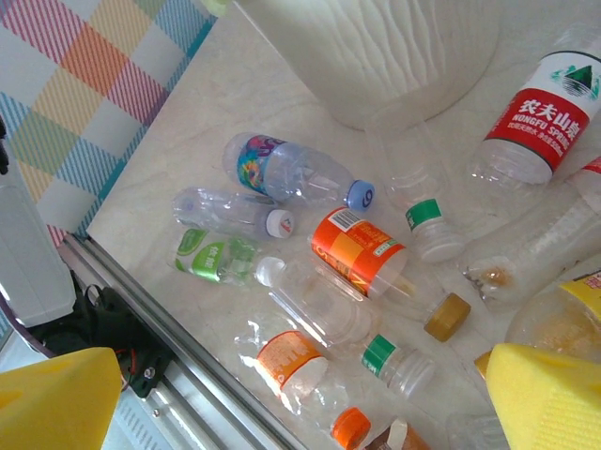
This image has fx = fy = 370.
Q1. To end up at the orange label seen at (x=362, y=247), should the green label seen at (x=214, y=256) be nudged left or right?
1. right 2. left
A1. 1.

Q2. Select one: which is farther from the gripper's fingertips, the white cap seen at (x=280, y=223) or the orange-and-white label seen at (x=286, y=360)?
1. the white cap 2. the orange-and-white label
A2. 1.

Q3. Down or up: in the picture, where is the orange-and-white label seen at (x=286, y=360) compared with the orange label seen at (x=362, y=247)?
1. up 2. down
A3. 2.

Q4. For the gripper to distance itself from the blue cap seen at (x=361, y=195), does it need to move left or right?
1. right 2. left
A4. 2.

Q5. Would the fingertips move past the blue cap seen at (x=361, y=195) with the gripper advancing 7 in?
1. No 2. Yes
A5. 1.

